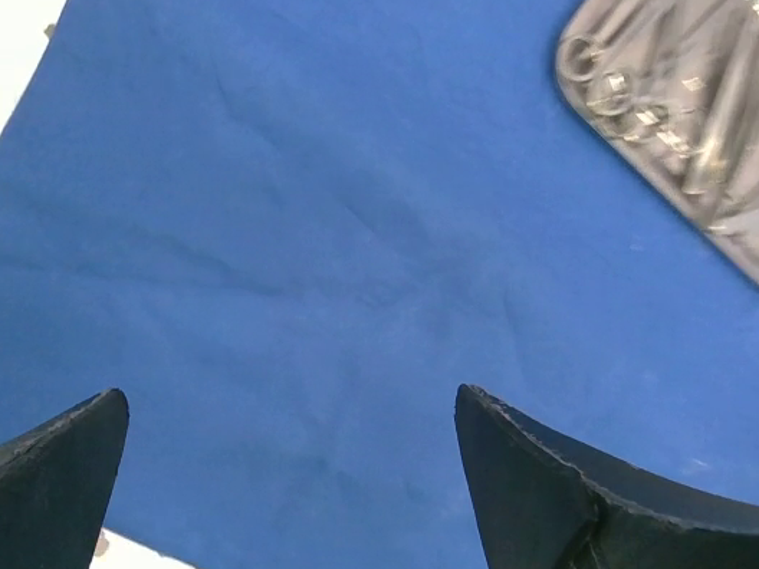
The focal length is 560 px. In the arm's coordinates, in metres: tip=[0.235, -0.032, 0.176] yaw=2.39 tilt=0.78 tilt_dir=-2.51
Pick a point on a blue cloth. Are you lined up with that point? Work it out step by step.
Blue cloth: pixel (292, 196)
Spot straight below the gripper: (249, 322)
Gap right in the picture: about 0.024 m
Gap up in the picture: about 0.069 m
Picture right, in the arm's axes = (cos(yaw), sin(yaw)) = (cos(2.39), sin(2.39)) = (-0.731, 0.683)
Picture up, in the arm's axes = (-sin(yaw), cos(yaw)) = (-0.683, -0.731)
Move = gap right * picture right + gap up * picture up = 0.024 * (-0.731, 0.683) + 0.069 * (-0.683, -0.731) = (-0.065, -0.034) m
New position = tip + move = (0.235, -0.032) + (-0.065, -0.034) = (0.170, -0.066) m
Distance to move = sqrt((-0.065)^2 + (-0.034)^2) = 0.073 m
Lined up (within 0.02 m)? 0.073 >= 0.02, so no
